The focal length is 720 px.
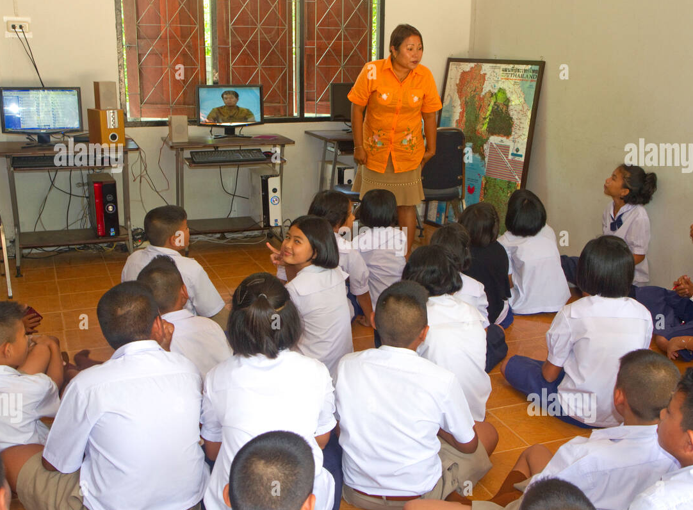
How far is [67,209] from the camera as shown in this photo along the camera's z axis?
5.49m

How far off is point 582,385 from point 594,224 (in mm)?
2396

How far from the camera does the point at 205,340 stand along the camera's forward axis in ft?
8.51

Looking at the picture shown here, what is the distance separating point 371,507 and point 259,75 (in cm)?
437

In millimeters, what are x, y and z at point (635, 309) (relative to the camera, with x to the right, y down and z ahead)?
(1119, 212, 2750)

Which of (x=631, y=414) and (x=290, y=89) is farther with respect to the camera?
(x=290, y=89)

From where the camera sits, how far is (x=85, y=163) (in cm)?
494

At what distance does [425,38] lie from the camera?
241 inches

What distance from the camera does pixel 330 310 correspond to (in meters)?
2.93

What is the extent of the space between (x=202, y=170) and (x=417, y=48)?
2.11 metres

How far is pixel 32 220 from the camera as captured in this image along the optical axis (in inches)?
214

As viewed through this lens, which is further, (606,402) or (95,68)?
(95,68)

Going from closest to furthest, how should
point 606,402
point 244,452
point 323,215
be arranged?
point 244,452 < point 606,402 < point 323,215

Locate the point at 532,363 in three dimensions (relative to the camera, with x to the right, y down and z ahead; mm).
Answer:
(827, 482, 3162)

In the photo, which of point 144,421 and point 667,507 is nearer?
point 667,507

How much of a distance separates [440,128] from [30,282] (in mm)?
3092

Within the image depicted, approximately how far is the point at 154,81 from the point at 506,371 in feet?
12.0

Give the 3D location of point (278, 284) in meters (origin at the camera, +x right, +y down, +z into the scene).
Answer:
(-0.21, 0.09, 2.22)

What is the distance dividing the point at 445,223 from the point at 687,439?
453 cm

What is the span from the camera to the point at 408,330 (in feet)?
6.92

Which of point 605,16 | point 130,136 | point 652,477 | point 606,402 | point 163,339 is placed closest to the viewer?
point 652,477

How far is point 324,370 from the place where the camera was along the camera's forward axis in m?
2.05

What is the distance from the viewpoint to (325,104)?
615cm
